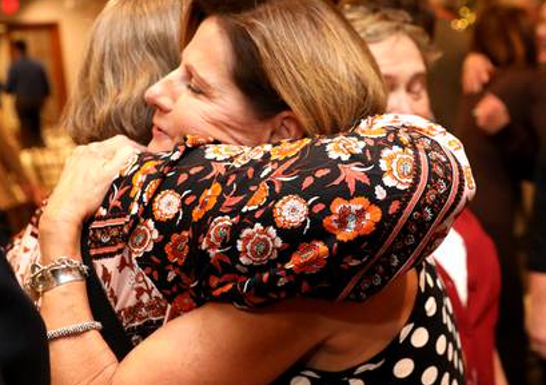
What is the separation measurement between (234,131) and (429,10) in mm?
1397

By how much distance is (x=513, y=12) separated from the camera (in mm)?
3653

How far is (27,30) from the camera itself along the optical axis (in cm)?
1608

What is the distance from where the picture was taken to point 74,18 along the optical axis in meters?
15.9

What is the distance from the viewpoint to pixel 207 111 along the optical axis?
105 centimetres

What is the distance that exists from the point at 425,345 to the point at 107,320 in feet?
1.20

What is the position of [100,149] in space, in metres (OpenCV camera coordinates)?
(-0.21, -0.05, 1.07)

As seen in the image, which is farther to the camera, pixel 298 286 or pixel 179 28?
pixel 179 28

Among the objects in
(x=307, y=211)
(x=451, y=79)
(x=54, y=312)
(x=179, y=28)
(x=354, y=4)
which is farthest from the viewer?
(x=451, y=79)

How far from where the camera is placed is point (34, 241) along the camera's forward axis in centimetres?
108

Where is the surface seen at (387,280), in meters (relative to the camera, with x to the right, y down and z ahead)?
(0.11, 0.09, 0.84)

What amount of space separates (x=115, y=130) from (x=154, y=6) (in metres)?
0.18

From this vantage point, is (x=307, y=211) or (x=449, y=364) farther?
(x=449, y=364)

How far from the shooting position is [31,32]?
1619cm

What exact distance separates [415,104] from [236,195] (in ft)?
3.52

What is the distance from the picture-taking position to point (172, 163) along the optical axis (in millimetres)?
904

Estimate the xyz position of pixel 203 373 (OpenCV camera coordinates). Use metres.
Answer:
(-0.07, 0.19, 0.90)

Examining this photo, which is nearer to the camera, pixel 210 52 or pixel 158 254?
pixel 158 254

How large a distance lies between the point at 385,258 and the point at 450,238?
790 mm

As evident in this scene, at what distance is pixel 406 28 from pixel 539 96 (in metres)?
1.80

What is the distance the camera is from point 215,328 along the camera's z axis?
2.93ft

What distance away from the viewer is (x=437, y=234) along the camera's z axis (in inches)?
33.6

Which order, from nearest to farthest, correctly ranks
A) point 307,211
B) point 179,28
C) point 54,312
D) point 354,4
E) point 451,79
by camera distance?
point 307,211 → point 54,312 → point 179,28 → point 354,4 → point 451,79
